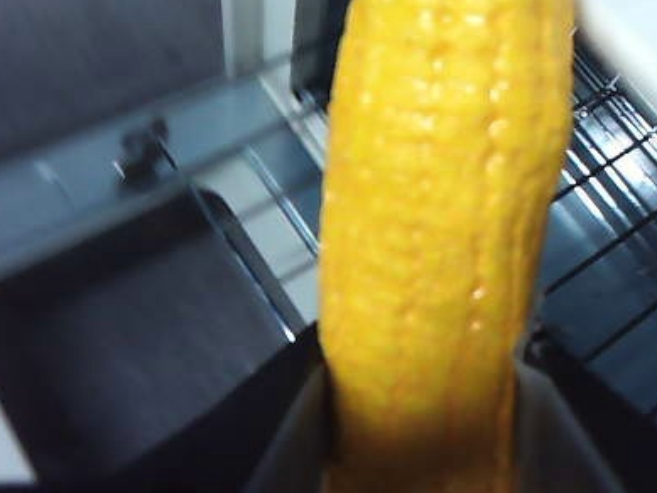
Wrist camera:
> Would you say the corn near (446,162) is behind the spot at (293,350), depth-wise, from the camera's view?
No.
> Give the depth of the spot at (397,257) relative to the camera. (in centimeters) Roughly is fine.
10 centimeters.
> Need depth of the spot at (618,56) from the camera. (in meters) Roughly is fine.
0.12 meters.
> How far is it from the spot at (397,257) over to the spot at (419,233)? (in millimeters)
5 millimeters.
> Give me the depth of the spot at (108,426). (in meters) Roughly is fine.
0.28 meters.
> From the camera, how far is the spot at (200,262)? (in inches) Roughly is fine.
12 inches.
